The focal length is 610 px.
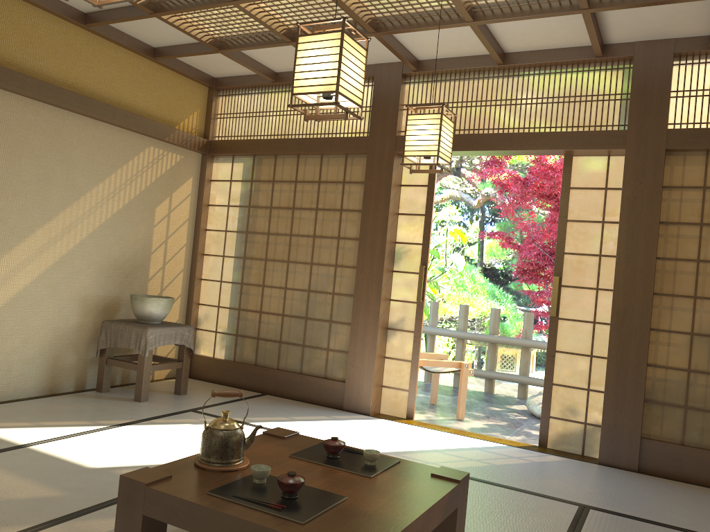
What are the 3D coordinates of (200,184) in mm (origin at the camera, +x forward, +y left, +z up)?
(6143, 1548, 814)

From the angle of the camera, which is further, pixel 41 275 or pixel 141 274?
pixel 141 274

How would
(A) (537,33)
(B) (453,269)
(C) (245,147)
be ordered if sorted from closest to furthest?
1. (A) (537,33)
2. (C) (245,147)
3. (B) (453,269)

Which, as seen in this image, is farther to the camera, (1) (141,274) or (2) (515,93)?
(1) (141,274)

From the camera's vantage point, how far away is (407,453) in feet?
13.5

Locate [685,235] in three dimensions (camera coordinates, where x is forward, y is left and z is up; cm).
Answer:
(422, -227, 21)

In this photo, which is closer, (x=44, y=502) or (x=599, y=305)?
(x=44, y=502)

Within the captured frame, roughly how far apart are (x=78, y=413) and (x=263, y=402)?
1.50 meters

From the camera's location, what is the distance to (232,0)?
13.5 ft

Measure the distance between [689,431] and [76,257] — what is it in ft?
15.5

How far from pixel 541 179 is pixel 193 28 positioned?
4.11m

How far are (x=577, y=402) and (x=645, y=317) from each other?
82 centimetres

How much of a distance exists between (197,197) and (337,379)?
232cm

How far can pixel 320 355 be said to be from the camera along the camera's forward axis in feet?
18.0

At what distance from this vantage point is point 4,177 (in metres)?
4.39

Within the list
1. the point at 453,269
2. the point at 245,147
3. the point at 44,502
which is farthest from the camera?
the point at 453,269

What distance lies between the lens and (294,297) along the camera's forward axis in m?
5.66

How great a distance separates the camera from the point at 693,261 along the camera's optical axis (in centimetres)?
419

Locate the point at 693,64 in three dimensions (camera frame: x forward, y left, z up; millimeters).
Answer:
(4260, -2342, 1400)

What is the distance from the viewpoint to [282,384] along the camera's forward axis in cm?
560

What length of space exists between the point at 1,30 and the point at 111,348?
98.3 inches

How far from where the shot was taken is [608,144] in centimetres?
440

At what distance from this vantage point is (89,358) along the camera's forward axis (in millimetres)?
5152
